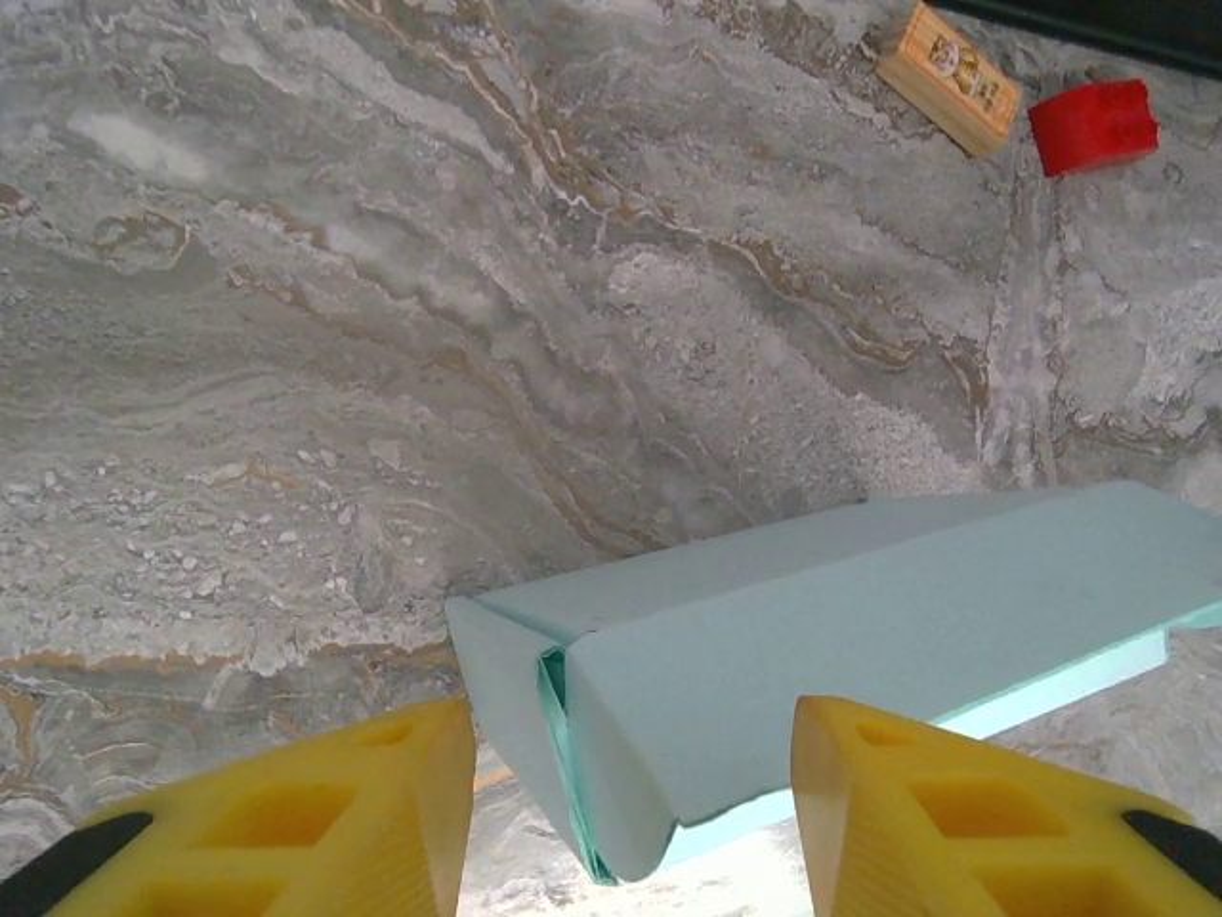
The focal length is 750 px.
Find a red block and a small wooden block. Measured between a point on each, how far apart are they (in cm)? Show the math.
Red block: at (1095, 123), depth ≈ 31.8 cm
Small wooden block: at (949, 75), depth ≈ 29.4 cm
Offset in the image plane ≈ 7.3 cm
Depth offset = 31.8 - 29.4 = 2.4 cm
Straight-line distance = √(offset in the image plane² + depth offset²) = √(7.3² + 2.4²) = 7.7 cm
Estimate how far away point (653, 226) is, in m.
0.26
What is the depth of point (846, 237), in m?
0.28
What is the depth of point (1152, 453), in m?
0.34
